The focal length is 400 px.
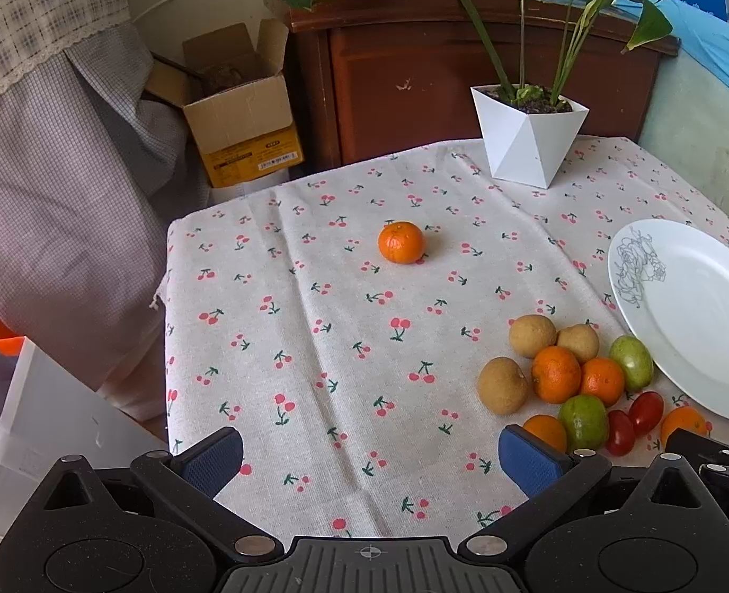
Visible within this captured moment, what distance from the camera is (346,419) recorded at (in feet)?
0.67

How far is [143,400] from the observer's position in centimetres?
49.7

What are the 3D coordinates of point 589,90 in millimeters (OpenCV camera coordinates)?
(266, -256, 375)

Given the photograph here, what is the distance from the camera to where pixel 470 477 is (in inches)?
6.98

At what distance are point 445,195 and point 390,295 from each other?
132 millimetres

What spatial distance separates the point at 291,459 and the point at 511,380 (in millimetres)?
119

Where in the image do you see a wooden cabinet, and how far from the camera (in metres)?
(477,75), 0.339 metres

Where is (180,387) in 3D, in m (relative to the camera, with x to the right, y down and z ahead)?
(-0.112, 0.053, 0.218)

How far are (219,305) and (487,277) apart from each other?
0.613 ft

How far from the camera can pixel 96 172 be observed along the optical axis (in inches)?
12.60

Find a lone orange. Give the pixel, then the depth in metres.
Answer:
(400, 241), 0.265 metres

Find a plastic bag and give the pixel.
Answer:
[0,419]

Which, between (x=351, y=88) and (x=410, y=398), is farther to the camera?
(x=351, y=88)

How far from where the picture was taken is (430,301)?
25.7 cm

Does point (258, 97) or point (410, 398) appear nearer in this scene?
point (410, 398)

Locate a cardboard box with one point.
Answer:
(244,122)

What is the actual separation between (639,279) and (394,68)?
10.66 inches

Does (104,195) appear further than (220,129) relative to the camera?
No

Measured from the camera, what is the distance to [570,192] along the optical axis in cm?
34.0

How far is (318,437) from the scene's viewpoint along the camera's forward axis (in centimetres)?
19.5

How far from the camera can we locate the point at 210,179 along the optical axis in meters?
0.47
